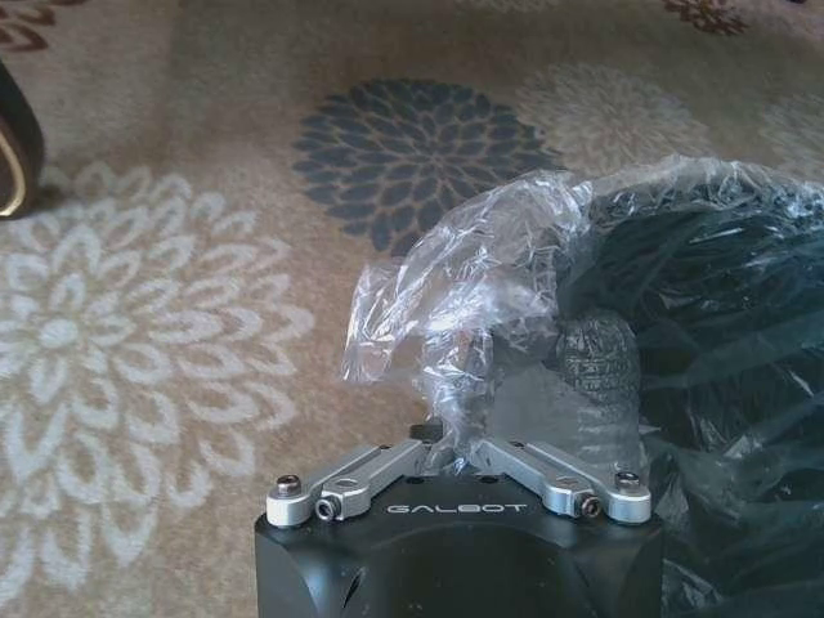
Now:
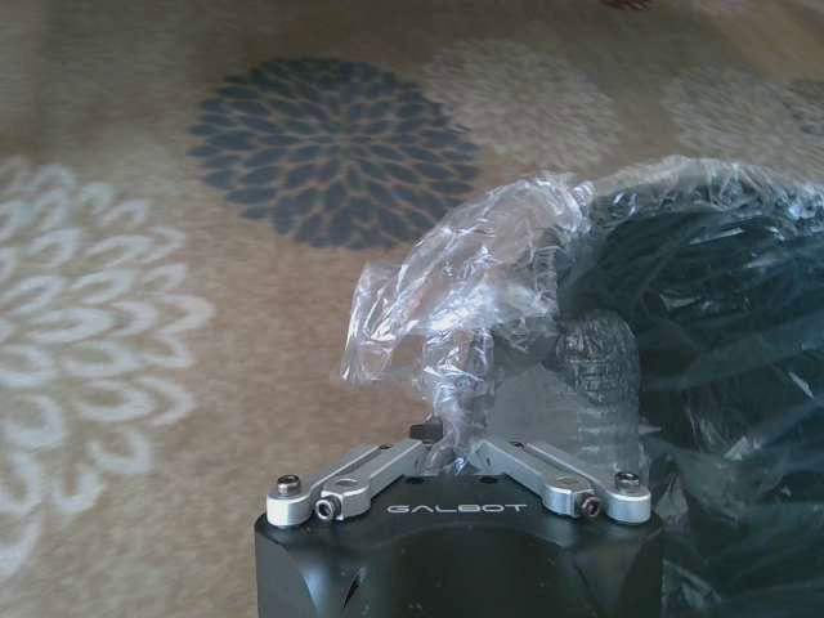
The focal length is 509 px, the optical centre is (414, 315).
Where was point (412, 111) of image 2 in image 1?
[505, 133]
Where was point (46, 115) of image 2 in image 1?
[168, 128]
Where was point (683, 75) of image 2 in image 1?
[783, 103]
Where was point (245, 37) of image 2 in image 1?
[346, 58]
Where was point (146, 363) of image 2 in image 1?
[252, 369]
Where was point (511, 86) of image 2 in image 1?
[604, 111]
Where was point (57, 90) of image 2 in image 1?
[178, 106]
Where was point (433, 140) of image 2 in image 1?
[525, 163]
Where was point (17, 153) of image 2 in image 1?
[143, 163]
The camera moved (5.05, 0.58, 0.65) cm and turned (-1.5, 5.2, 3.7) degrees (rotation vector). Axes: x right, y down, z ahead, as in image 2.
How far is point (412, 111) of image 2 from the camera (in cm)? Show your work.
Same point in image 1: (505, 133)
Lens distortion: small
Without the rotation = (505, 133) rotated by (1.5, -5.2, -3.7) degrees = (446, 116)
Parallax in x = 446 − 412 = 34 px
Pixels from centre = 446 − 414 = 32 px
Depth = (focal length × move right − pixels from centre × move ahead) ÷ parallax = (509 × 5.05 − 32 × 0.65) ÷ 34 = (2570.45 − 20.8) ÷ 34 = 2549.65 ÷ 34 = 75.0 cm
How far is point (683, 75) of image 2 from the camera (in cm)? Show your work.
Same point in image 1: (783, 103)
Lens distortion: small
Without the rotation = (783, 103) rotated by (1.5, -5.2, -3.7) degrees = (707, 79)
Parallax in x = 707 − 683 = 24 px
Pixels from centre = 707 − 414 = 293 px
Depth = (focal length × move right − pixels from centre × move ahead) ÷ parallax = (509 × 5.05 − 293 × 0.65) ÷ 24 = (2570.45 − 190.45) ÷ 24 = 2380 ÷ 24 = 99.2 cm
